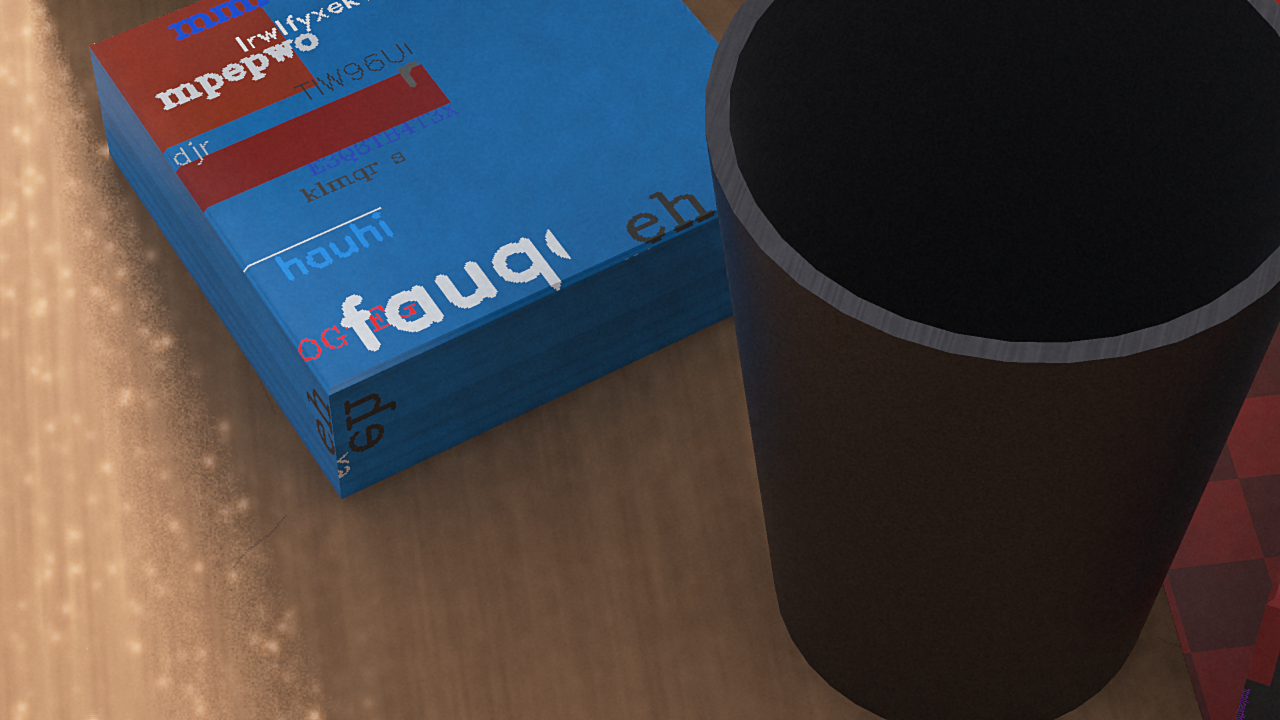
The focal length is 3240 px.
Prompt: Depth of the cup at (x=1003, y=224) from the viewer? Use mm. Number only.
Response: 454

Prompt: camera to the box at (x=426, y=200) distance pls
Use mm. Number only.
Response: 481

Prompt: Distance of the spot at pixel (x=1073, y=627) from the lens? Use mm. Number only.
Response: 431

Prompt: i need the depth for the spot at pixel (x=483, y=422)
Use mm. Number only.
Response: 485

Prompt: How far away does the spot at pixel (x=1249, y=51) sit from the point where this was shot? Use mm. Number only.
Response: 409

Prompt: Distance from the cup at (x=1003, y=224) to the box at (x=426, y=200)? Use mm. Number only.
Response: 87

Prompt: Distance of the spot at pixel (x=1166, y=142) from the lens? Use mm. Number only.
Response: 430

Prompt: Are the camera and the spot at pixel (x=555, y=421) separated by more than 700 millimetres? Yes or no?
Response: No

